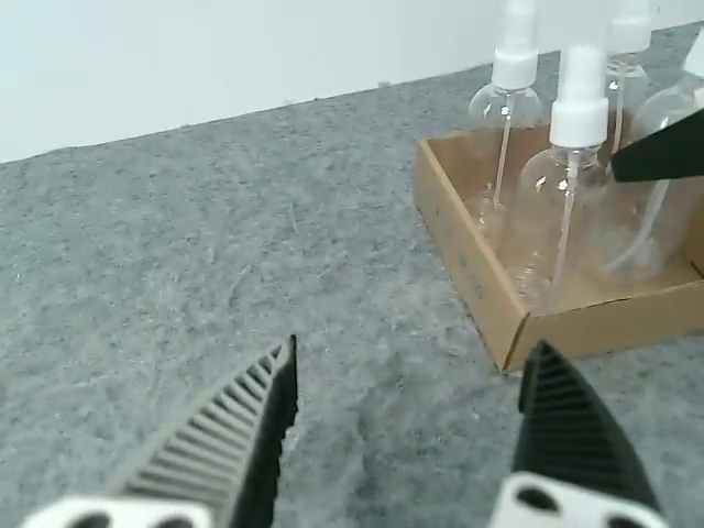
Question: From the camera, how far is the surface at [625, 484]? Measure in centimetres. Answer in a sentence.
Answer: The surface at [625, 484] lies at roughly 7.8 centimetres from the camera.

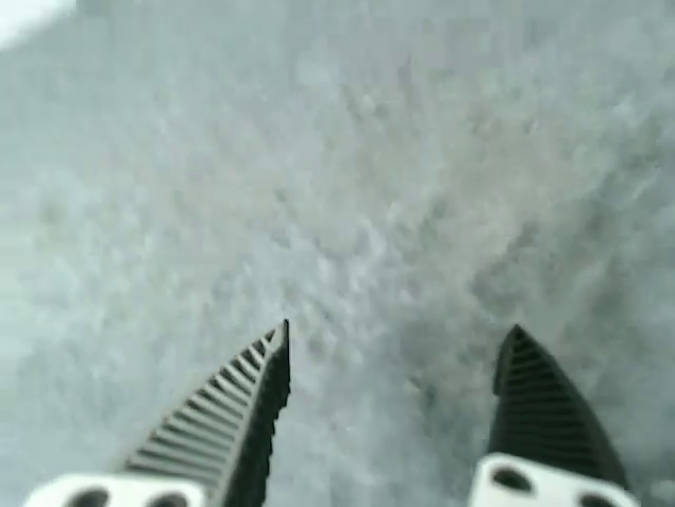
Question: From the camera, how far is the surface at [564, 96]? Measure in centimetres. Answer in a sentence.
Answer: The surface at [564, 96] lies at roughly 21.5 centimetres from the camera.

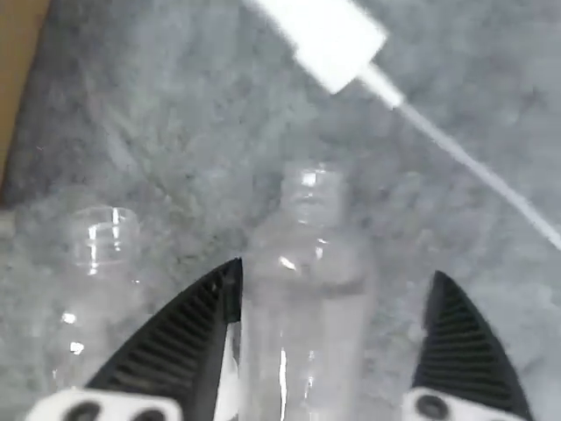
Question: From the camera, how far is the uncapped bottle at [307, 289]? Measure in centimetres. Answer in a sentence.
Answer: The uncapped bottle at [307, 289] lies at roughly 15.5 centimetres from the camera.

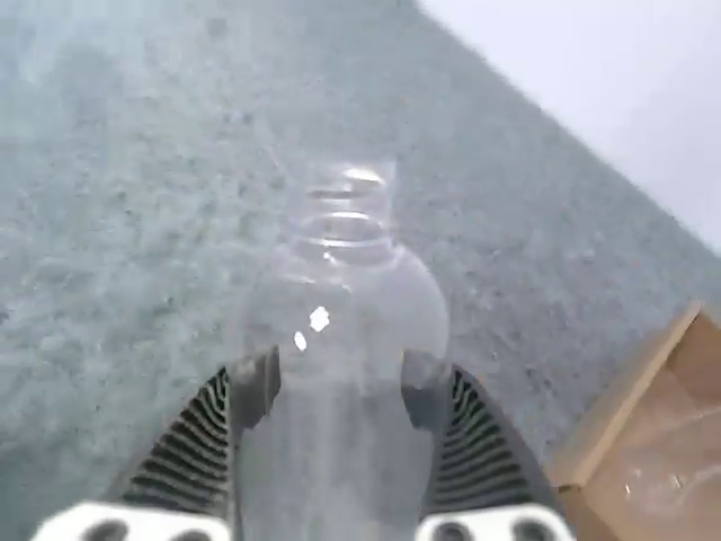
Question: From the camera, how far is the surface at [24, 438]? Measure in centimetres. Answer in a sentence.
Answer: The surface at [24, 438] lies at roughly 22.1 centimetres from the camera.

